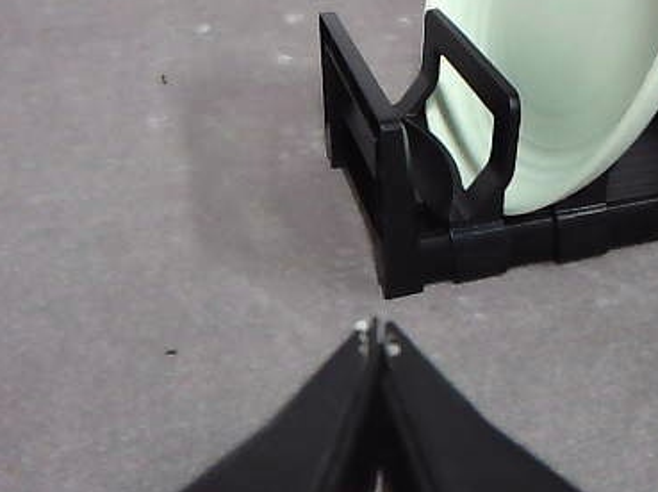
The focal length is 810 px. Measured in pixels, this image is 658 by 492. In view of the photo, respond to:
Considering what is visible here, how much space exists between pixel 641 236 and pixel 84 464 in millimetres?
234

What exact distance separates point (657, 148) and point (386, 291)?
0.170 meters

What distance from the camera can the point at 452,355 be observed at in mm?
298

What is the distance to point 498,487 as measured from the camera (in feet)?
0.268

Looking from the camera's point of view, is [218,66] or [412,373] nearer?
[412,373]

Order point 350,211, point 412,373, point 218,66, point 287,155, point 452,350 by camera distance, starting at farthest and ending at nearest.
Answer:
point 218,66
point 287,155
point 350,211
point 452,350
point 412,373

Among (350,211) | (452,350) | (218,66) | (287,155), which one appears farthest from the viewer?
(218,66)

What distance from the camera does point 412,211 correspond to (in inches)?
12.15

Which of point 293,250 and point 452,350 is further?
point 293,250

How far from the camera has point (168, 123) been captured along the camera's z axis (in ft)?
1.479

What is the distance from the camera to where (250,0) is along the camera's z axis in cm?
59.8

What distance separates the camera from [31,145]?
437 mm

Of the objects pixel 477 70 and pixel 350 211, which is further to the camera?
pixel 350 211

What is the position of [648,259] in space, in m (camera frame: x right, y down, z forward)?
(0.134, 0.006, 0.335)

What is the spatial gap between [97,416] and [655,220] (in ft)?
0.766

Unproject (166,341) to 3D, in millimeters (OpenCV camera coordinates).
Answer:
(-61, 36, 312)

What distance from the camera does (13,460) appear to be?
27.2 cm

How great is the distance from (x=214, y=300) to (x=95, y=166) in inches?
5.07

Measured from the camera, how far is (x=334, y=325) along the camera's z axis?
315 mm

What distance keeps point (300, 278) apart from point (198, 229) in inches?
2.37

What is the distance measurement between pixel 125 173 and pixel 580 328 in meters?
0.233

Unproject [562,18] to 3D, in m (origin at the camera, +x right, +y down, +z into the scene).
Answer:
(0.100, -0.097, 0.335)

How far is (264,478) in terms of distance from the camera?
85 millimetres
